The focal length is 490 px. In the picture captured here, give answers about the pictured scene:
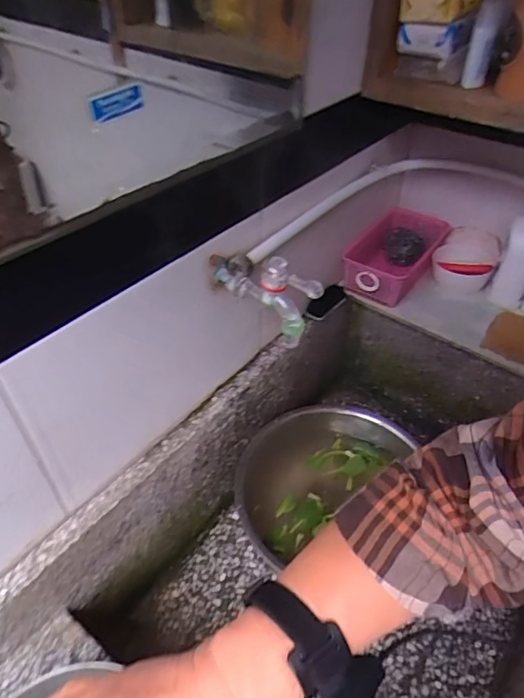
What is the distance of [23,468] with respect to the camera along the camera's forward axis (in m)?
0.440

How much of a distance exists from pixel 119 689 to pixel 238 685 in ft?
0.219

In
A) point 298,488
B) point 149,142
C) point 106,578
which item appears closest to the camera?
point 106,578

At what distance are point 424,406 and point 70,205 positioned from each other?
50.78 inches

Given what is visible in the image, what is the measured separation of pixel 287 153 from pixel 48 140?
1.124m

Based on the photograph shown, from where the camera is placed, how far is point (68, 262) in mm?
419

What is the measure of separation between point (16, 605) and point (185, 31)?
30.12 inches

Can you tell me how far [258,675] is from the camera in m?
0.275

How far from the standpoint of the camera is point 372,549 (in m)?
0.303

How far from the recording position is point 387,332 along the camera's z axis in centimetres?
82.3

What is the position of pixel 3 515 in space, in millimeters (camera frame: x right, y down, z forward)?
(-236, 152, 445)

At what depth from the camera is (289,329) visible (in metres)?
0.507

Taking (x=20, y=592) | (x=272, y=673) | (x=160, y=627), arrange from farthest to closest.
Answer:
(x=160, y=627)
(x=20, y=592)
(x=272, y=673)

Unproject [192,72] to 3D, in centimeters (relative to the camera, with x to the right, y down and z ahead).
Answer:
(-12.8, -51.0, 90.1)

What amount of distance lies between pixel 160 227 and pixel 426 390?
1.754 feet

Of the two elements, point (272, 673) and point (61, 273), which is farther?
point (61, 273)

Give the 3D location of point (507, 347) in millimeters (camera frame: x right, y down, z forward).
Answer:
(343, -2, 683)

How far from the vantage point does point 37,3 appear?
103.9cm

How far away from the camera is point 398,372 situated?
857 millimetres

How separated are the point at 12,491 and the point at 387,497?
0.332 meters

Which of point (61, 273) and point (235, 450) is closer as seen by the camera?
point (61, 273)

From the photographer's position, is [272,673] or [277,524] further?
[277,524]

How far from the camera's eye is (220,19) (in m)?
0.676
